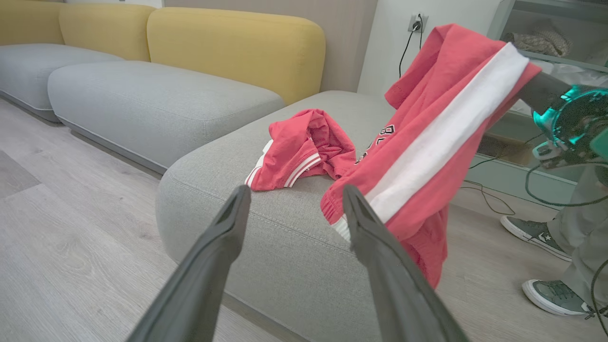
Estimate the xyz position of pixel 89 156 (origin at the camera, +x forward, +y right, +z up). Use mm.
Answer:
(1071, -1007, 31)

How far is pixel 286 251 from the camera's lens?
381mm

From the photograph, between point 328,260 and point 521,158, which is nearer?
point 328,260

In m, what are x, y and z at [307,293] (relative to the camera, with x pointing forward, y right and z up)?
(0.385, 0.009, -0.217)

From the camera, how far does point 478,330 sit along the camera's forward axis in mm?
590

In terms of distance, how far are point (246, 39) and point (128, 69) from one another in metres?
0.61

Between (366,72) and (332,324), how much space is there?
1458 mm

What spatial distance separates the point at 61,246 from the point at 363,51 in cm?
158.0

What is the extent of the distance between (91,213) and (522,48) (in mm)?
1907

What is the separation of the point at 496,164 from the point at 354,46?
978 millimetres

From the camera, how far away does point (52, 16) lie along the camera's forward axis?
1770mm

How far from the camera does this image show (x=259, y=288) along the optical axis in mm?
431

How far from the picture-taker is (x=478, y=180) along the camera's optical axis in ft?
4.13

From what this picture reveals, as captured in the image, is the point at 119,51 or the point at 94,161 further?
the point at 119,51

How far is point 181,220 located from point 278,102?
762 mm

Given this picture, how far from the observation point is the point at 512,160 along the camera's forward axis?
3.879 ft

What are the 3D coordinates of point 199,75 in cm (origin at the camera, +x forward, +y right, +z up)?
(117.8, -52.2, 44.7)

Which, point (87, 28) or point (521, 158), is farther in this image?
point (87, 28)

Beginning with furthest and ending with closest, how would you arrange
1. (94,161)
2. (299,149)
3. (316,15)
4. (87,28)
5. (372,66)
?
(87,28) > (372,66) > (316,15) > (94,161) > (299,149)

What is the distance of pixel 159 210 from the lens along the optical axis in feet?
1.65

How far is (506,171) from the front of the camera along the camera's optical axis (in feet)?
3.90

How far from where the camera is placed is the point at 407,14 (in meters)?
1.28

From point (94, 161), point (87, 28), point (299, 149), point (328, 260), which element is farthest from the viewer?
point (87, 28)
